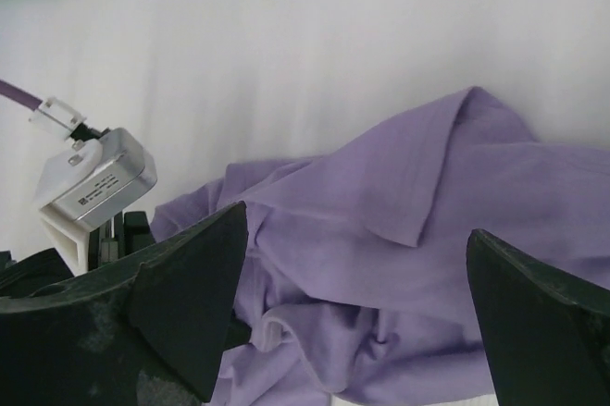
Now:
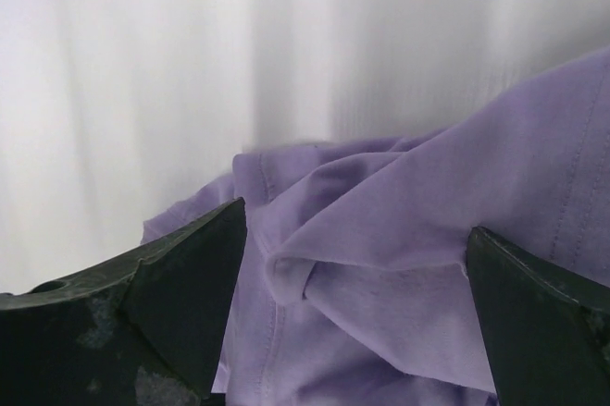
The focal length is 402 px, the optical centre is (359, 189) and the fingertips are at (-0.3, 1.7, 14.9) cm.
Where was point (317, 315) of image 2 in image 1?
[263, 257]
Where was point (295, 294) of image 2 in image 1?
[251, 242]
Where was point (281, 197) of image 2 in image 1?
[254, 187]
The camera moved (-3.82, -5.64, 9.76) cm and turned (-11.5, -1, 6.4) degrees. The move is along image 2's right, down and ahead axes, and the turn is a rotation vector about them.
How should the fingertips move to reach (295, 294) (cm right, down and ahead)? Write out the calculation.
Same point in image 1: (251, 242)
Lens distortion: small
Corrected for the turn = (251, 242) rotated by (11.5, 1, -6.4) degrees = (261, 172)
Shift in y = 172 - 294 = -122 px
Pixels from centre = 172 - 189 = -17 px
Depth = (focal length * move down - pixels from centre * move ahead) / shift = (402 * (-5.64) - (-17) * 9.76) / (-122) = (-2267.28 - (-165.92)) / (-122) = -2101.36 / (-122) = 17.2 cm
Right of the camera = (x - centre x) * depth / focal length = (295 - 359) * 17.2 / 402 = -2.7 cm
Down from the camera = (y - centre y) * depth / focal length = (294 - 189) * 17.2 / 402 = 4.5 cm
From the fingertips = (right, down, depth) - fingertips = (-2.7, 4.5, 17.2) - (-0.3, 1.7, 14.9) = (-2.4, 2.8, 2.3) cm
Between the fingers? no
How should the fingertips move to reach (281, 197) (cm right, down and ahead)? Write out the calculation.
Same point in image 1: (254, 187)
Lens distortion: small
Corrected for the turn = (254, 187) rotated by (11.5, 1, -6.4) degrees = (255, 117)
Shift in y = 117 - 197 = -80 px
Pixels from centre = 117 - 189 = -72 px
Depth = (focal length * move down - pixels from centre * move ahead) / shift = (402 * (-5.64) - (-72) * 9.76) / (-80) = (-2267.28 - (-702.72)) / (-80) = -1564.56 / (-80) = 19.6 cm
Right of the camera = (x - centre x) * depth / focal length = (281 - 359) * 19.6 / 402 = -3.8 cm
Down from the camera = (y - centre y) * depth / focal length = (197 - 189) * 19.6 / 402 = 0.4 cm
From the fingertips = (right, down, depth) - fingertips = (-3.8, 0.4, 19.6) - (-0.3, 1.7, 14.9) = (-3.5, -1.3, 4.7) cm
Between the fingers? no
